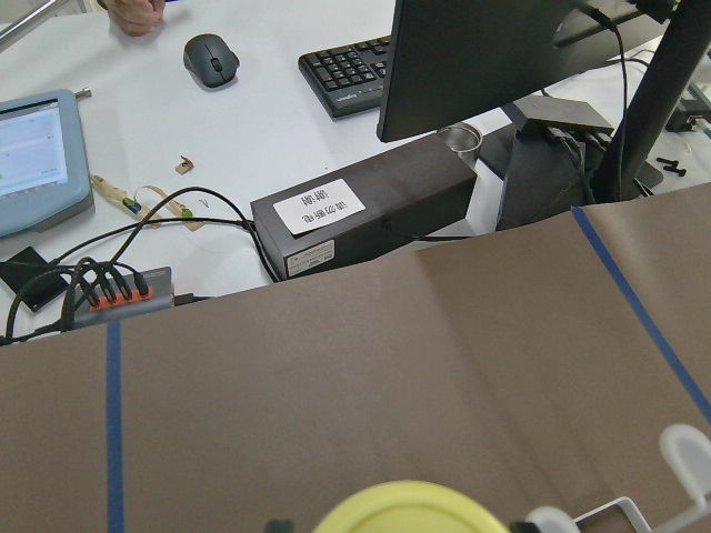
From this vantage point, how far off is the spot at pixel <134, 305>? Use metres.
about 0.486 metres
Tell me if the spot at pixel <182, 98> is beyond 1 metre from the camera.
no
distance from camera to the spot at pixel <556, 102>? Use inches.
about 25.7 inches
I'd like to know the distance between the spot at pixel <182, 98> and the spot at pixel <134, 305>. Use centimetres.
about 36.1 centimetres
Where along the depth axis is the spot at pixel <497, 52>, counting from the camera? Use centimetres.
about 44.4 centimetres
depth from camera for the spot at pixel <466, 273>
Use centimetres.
about 42.7 centimetres
